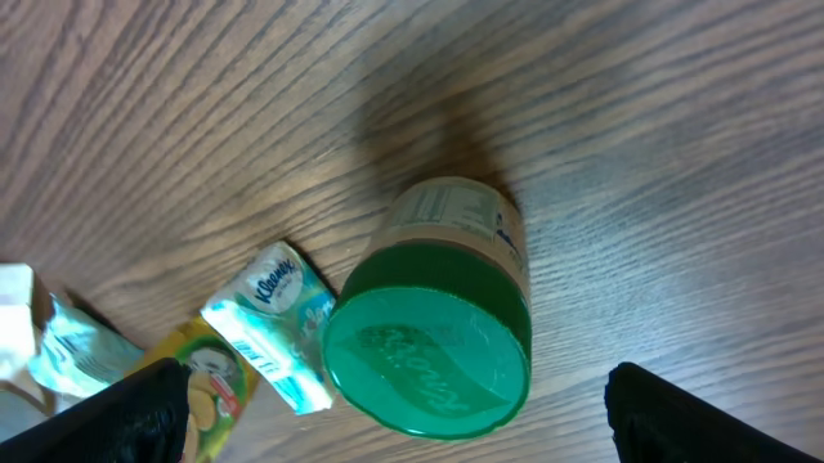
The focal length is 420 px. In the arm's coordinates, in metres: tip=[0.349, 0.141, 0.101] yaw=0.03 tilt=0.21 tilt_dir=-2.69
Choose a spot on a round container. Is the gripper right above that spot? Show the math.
Round container: at (428, 338)
Where the gripper would land: (425, 310)
Error right in the image ≈ 0.001 m
Error up in the image ≈ -0.011 m
Image right, in the arm's axes = (cos(yaw), sin(yaw)) = (cos(0.03), sin(0.03)) = (1.000, 0.030)
Image up, in the arm's axes = (-sin(yaw), cos(yaw)) = (-0.030, 1.000)
Move = error right × image right + error up × image up = 0.001 × (1.000, 0.030) + (-0.011) × (-0.030, 1.000) = (0.001, -0.011) m
Target = tip + move = (0.349, 0.141) + (0.001, -0.011) = (0.350, 0.130) m
Length of the move = √(0.001² + (-0.011)²) = 0.011 m
Lined up (within 0.02 m)? 0.011 < 0.02, so yes
